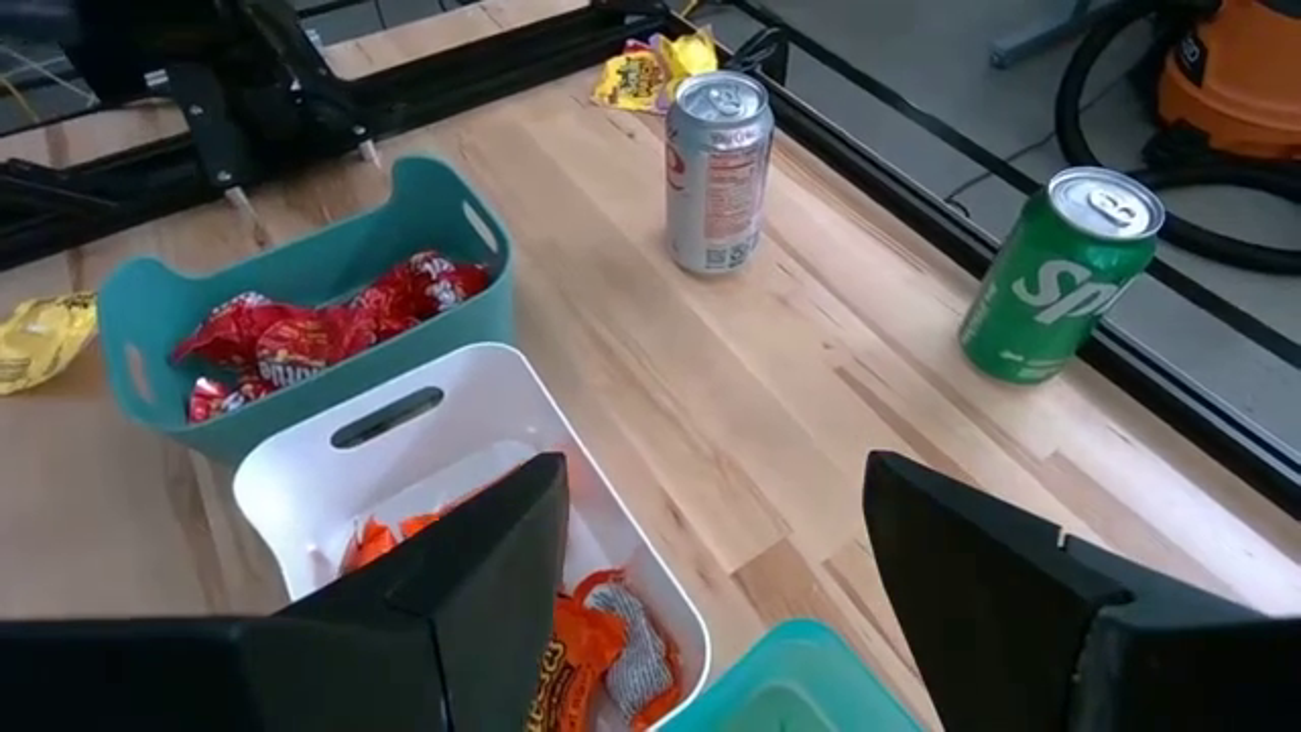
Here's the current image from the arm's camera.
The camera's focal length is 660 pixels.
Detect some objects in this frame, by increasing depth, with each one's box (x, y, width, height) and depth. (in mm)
- orange candy bag: [573, 569, 108, 163], 283 mm
- orange candy bag: [526, 596, 100, 136], 291 mm
- turquoise plastic container: [663, 620, 258, 112], 296 mm
- white plastic bin: [234, 344, 477, 364], 319 mm
- green soda can: [959, 167, 206, 217], 321 mm
- red candy bag: [187, 378, 45, 45], 366 mm
- turquoise plastic container: [98, 157, 416, 307], 370 mm
- red candy bag: [238, 374, 36, 29], 374 mm
- silver soda can: [667, 71, 108, 203], 375 mm
- red candy bag: [254, 307, 122, 81], 376 mm
- red candy bag: [173, 291, 138, 79], 378 mm
- red candy bag: [348, 268, 71, 76], 405 mm
- red candy bag: [411, 252, 79, 67], 408 mm
- yellow candy bag: [0, 293, 98, 101], 416 mm
- yellow candy bag: [592, 28, 126, 86], 595 mm
- orange vacuum cleaner: [1055, 0, 246, 274], 1696 mm

